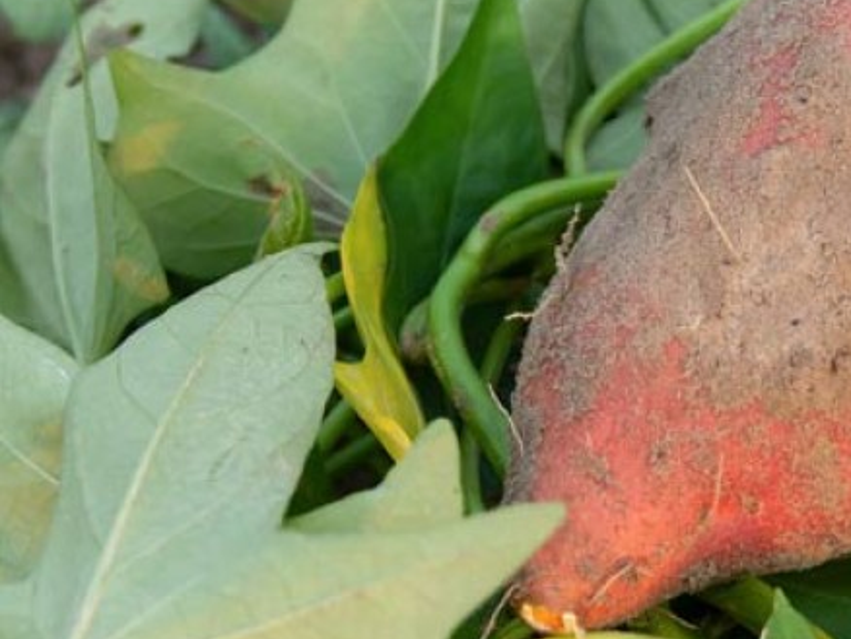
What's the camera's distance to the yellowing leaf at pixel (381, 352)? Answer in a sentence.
From the lens, the yellowing leaf at pixel (381, 352) is about 516 mm away.
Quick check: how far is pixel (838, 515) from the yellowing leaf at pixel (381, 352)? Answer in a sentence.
The straight-line distance between pixel (838, 515) and the yellowing leaf at pixel (381, 352) is 75 mm.
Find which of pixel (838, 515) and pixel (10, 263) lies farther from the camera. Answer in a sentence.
Of pixel (838, 515) and pixel (10, 263), the more remote from the camera is pixel (10, 263).
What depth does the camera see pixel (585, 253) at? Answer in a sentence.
The distance from the camera to pixel (585, 253) is 524 mm.
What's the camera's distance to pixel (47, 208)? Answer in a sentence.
The camera sees pixel (47, 208) at a depth of 591 mm.
